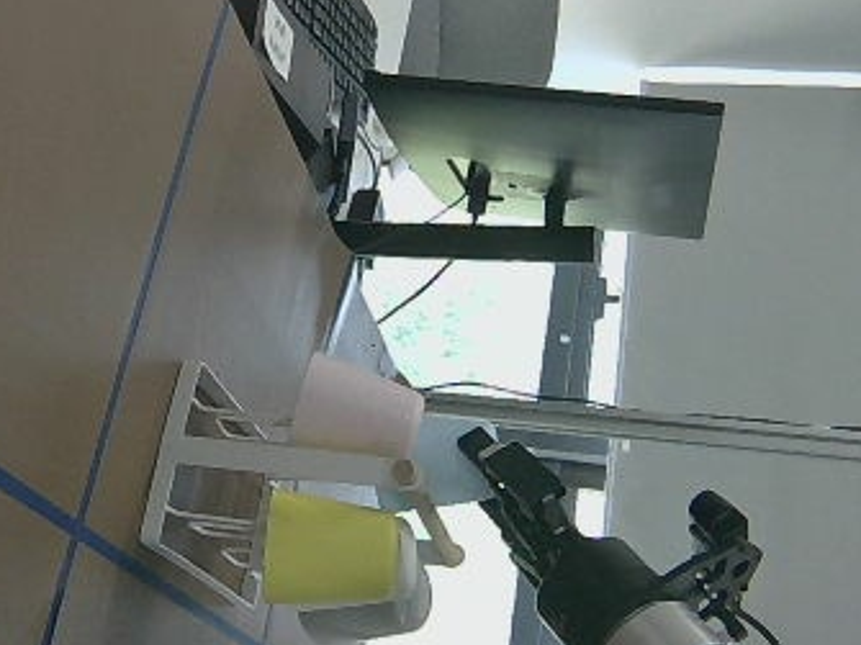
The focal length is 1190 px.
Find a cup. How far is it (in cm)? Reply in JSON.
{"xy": [348, 409], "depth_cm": 80.9}
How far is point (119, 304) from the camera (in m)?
0.737
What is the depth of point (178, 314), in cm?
82.3
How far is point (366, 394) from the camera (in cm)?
81.5
